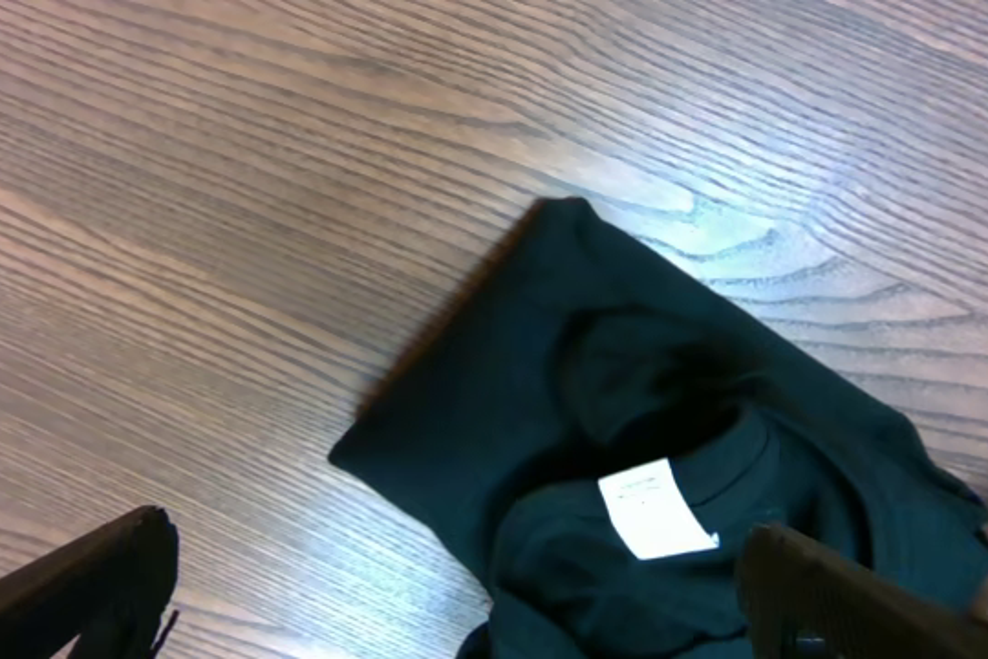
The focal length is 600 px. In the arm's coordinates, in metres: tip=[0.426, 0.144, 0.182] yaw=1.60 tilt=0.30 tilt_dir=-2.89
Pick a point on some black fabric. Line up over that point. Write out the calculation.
Black fabric: pixel (595, 372)
Spot straight below the gripper: (487, 343)
Gap right in the image ≈ 0.049 m
Gap up in the image ≈ -0.011 m
Image right, in the arm's axes = (cos(yaw), sin(yaw)) = (cos(1.60), sin(1.60)) = (-0.029, 1.000)
Image up, in the arm's axes = (-sin(yaw), cos(yaw)) = (-1.000, -0.029)
Move = gap right · image right + gap up · image up = 0.049 · (-0.029, 1.000) + (-0.011) · (-1.000, -0.029) = (0.010, 0.049) m
New position = tip + move = (0.426, 0.144) + (0.010, 0.049) = (0.436, 0.193) m
Distance to move = √(0.010² + 0.049²) = 0.050 m
Lined up before the move (within 0.02 m)? 0.050 ≥ 0.02, so no
